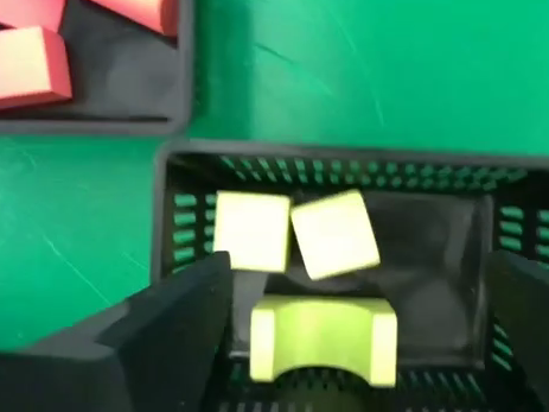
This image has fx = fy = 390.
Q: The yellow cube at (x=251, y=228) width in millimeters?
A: Best guess: 33 millimetres.
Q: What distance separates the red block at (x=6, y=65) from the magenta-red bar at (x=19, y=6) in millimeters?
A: 30 millimetres
